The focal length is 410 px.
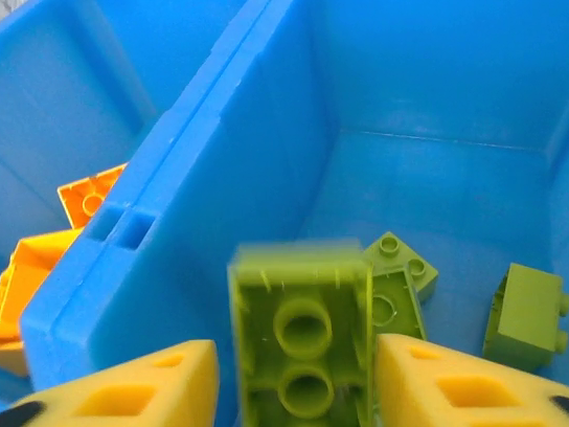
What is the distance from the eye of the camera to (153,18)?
247 mm

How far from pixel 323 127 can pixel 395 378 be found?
7.16 inches

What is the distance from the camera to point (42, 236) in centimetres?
22.5

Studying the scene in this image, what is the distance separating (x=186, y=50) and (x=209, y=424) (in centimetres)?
23.4

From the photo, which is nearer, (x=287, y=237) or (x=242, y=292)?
(x=242, y=292)

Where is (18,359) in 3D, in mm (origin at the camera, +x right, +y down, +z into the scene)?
(-124, 68, 192)

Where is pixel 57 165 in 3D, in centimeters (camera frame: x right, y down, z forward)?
(-13.9, -2.9, 25.0)

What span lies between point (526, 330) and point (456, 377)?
10.3 cm

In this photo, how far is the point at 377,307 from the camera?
0.559ft

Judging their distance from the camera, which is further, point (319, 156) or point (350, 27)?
point (319, 156)

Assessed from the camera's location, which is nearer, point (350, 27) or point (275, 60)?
point (275, 60)

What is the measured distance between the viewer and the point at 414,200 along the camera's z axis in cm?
23.0

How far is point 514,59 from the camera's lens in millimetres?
195

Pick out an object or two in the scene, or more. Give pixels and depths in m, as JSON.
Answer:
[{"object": "bright blue bin", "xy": [197, 116], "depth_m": 0.136}, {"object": "lime green brick", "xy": [300, 340], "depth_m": 0.094}]

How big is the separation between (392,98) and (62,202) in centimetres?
20.2

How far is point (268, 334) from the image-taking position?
0.096 m

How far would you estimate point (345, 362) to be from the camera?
9.7cm

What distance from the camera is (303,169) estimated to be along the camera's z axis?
8.61 inches
